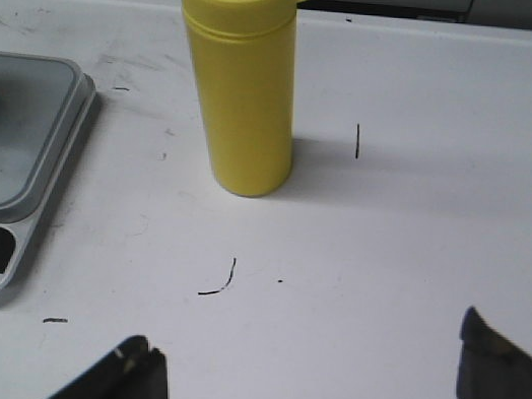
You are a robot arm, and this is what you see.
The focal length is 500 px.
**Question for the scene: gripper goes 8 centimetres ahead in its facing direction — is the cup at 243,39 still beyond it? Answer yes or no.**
yes

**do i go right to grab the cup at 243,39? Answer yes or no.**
no

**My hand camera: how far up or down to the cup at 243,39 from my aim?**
up: 7.3 centimetres

